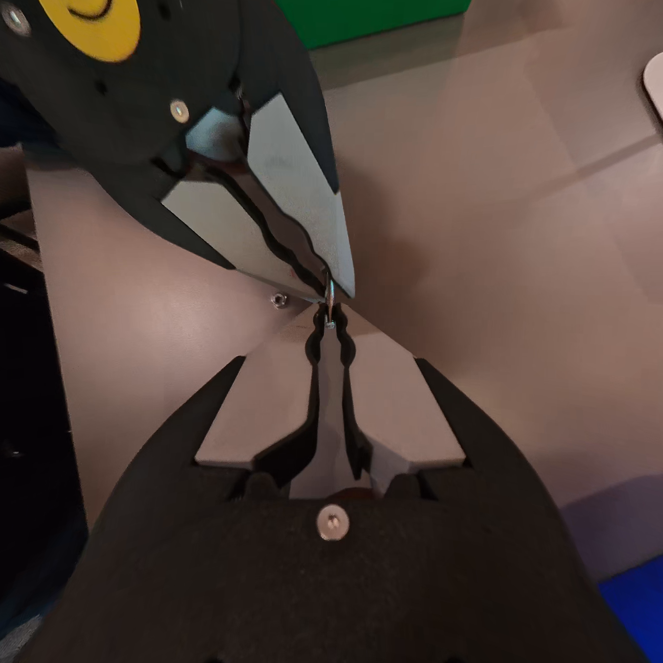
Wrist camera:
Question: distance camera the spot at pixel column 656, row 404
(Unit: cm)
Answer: 18.2 centimeters.

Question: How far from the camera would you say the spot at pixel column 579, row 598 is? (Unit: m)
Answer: 0.044 meters.

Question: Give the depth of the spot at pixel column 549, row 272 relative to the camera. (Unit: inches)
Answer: 7.9 inches.

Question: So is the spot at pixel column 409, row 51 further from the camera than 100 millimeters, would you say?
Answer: Yes.

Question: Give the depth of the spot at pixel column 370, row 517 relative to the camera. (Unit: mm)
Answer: 50 millimeters.

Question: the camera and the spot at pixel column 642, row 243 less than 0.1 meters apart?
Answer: No.

